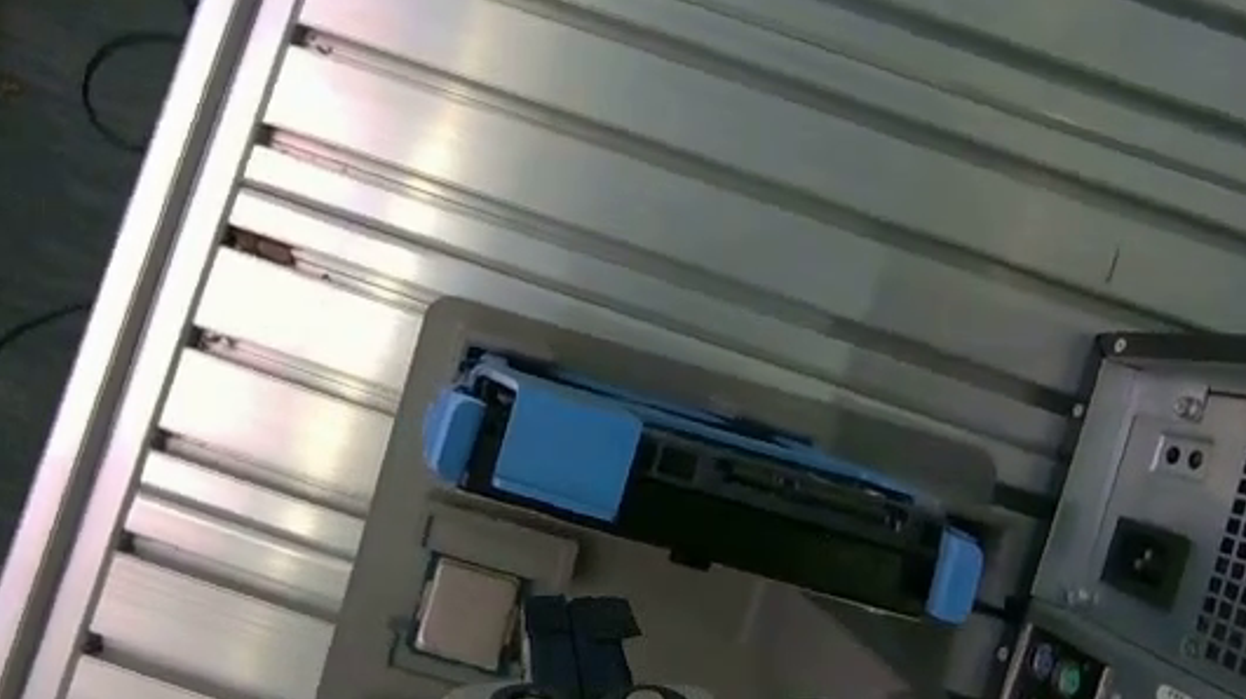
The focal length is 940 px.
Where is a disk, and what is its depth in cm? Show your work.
Position in the image: (705, 484)
Edges: (433, 410), (982, 572)
Size in the image = √((982 - 433)² + (572 - 410)²) = 572 px
Real size ≈ 11.3 cm
Distance = focal length · real size / size in the image = 940 · 11.3 / 572 = 18.6 cm
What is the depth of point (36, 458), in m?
1.179
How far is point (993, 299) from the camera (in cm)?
34.8
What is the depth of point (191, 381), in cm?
34.5
